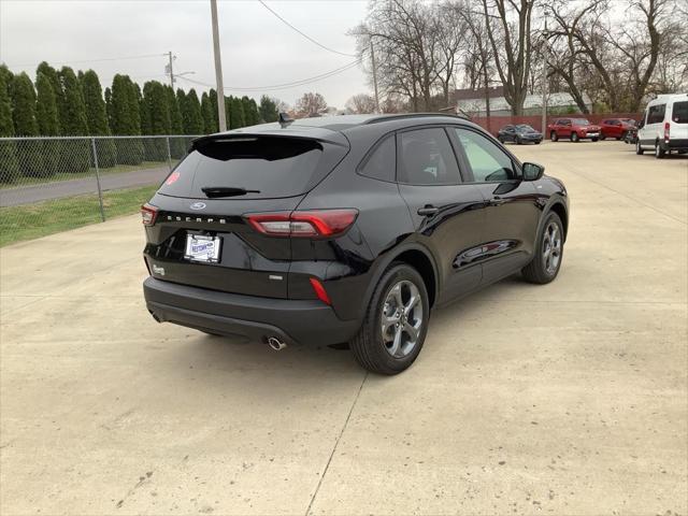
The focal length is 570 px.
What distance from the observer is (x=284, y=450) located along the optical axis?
2.87 meters

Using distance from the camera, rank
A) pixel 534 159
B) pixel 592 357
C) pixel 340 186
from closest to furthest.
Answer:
pixel 340 186
pixel 592 357
pixel 534 159

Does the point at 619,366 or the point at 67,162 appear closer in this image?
the point at 619,366

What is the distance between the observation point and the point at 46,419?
10.9ft

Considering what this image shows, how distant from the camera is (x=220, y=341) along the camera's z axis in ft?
14.3

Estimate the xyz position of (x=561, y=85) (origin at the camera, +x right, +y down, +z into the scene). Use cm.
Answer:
(2446, -1939, 6369)

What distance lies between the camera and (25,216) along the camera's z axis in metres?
11.5

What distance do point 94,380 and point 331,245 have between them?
6.53 feet

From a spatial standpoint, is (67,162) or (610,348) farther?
(67,162)

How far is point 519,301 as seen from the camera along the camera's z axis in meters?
4.99

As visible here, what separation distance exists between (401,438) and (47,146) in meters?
14.8

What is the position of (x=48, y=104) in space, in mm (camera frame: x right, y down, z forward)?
(-11674, -6060, 22422)

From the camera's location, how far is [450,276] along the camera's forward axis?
3.97 m

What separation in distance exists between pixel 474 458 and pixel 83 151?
51.9 ft

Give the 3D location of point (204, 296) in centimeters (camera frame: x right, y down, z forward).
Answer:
(-82, 22, 332)

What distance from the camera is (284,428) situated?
10.1 feet

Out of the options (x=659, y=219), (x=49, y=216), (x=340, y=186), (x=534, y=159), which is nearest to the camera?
(x=340, y=186)

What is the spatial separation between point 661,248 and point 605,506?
528cm

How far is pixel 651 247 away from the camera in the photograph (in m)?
6.82

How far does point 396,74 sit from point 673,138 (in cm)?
4074

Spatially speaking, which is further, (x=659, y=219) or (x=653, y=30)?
(x=653, y=30)

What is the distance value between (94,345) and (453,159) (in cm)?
311

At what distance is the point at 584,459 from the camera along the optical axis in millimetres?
2684
